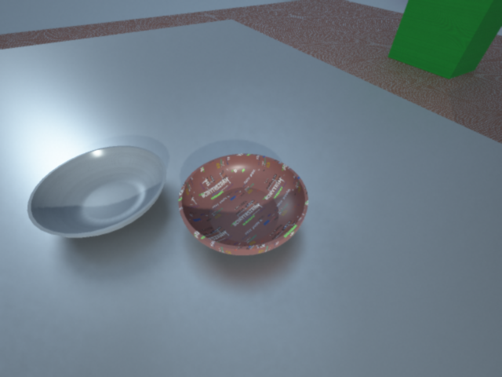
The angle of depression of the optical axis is 45°.
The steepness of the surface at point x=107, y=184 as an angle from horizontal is 0°.
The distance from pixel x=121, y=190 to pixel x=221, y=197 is 12.1 centimeters.
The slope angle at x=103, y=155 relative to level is 57°.
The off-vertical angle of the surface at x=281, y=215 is 65°.
